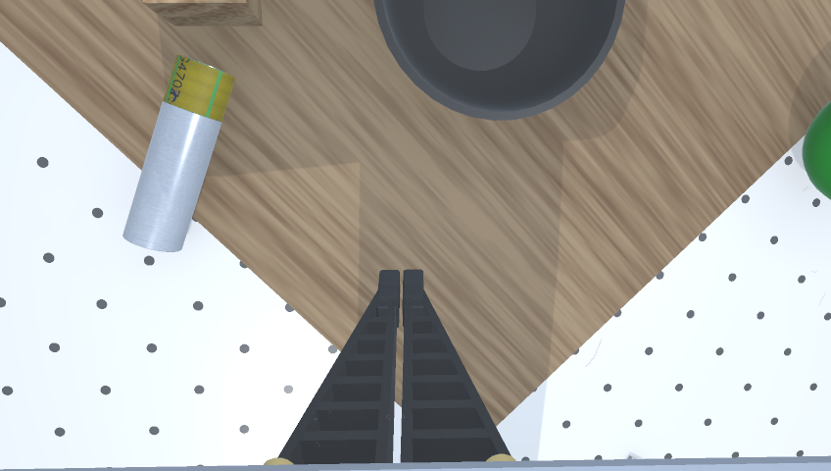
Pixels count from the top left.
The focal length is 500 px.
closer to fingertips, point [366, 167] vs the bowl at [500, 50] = point [366, 167]
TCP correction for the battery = 80 millimeters to the left; 23 millimeters up
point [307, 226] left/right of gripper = left
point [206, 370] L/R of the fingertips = left
